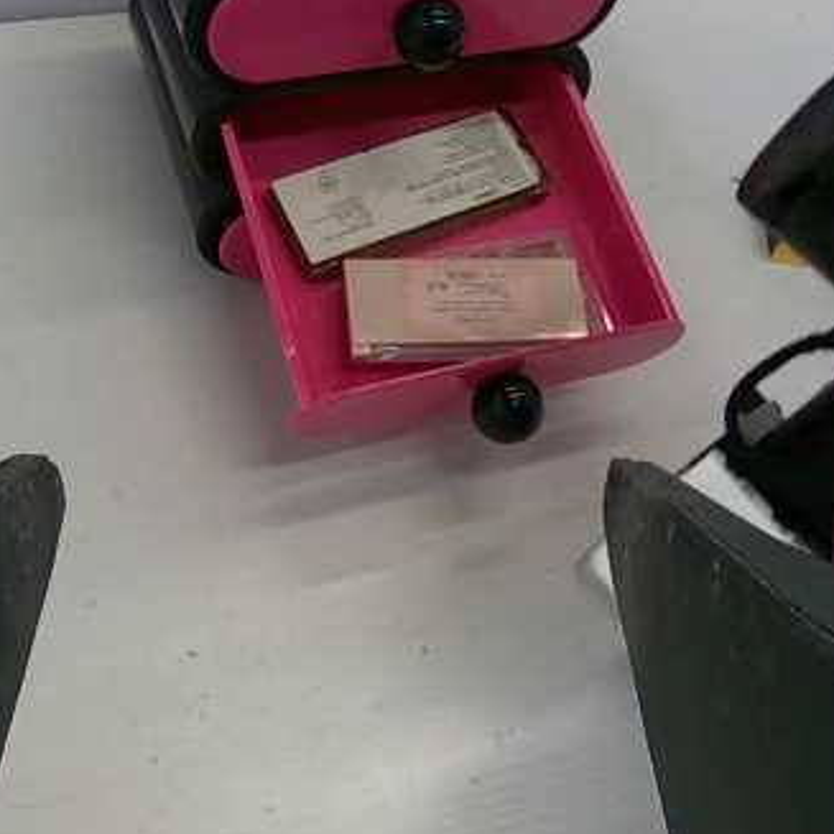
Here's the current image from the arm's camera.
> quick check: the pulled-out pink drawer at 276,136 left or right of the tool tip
left
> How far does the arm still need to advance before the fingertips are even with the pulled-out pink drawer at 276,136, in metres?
0.294
